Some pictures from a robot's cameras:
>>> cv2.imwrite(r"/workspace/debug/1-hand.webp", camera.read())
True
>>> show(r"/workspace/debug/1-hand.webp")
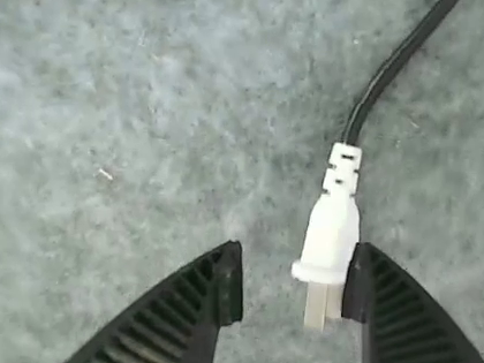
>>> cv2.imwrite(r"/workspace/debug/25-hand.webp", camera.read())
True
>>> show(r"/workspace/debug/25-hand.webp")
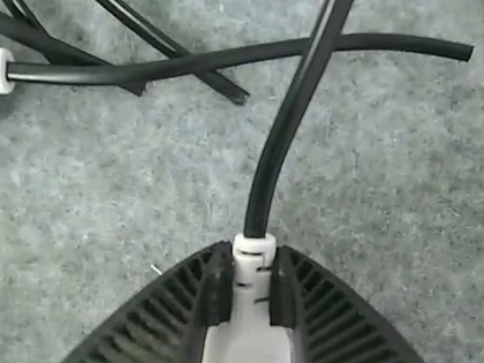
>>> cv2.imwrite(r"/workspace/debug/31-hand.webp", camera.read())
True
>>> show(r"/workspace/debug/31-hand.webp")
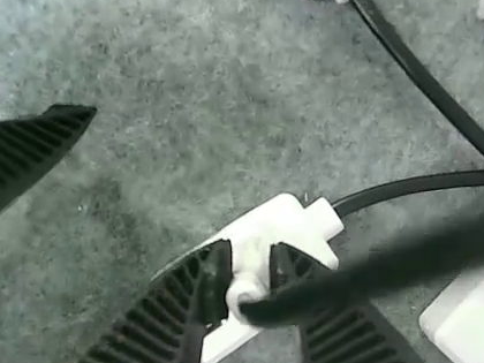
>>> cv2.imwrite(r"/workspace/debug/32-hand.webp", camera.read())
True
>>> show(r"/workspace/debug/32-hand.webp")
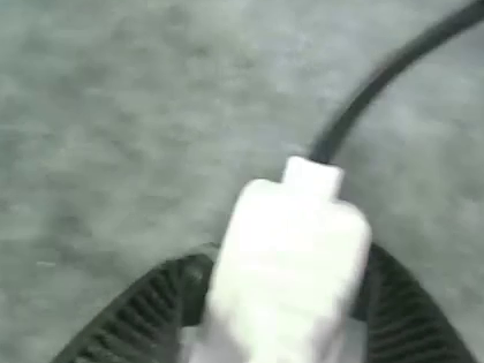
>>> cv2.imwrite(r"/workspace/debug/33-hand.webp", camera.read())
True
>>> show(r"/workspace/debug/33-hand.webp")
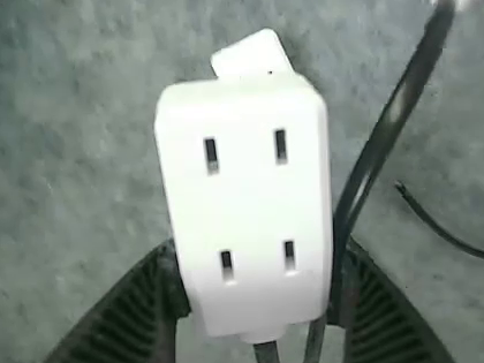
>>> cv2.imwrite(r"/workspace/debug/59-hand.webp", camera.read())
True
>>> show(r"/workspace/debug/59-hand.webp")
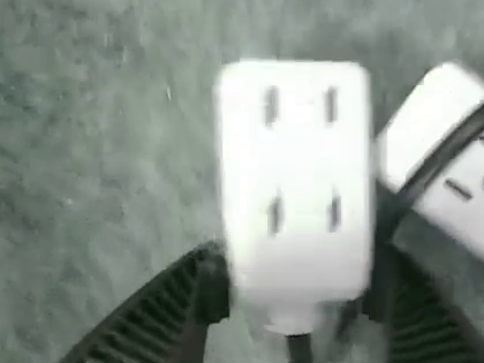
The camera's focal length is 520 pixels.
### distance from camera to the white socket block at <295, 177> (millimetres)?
108

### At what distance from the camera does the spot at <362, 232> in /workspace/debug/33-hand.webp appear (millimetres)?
253

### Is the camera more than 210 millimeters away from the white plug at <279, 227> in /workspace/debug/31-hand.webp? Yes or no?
no

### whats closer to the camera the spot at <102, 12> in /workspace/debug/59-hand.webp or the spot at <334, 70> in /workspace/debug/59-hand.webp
spot at <334, 70> in /workspace/debug/59-hand.webp

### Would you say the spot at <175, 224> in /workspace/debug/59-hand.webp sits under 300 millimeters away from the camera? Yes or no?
yes

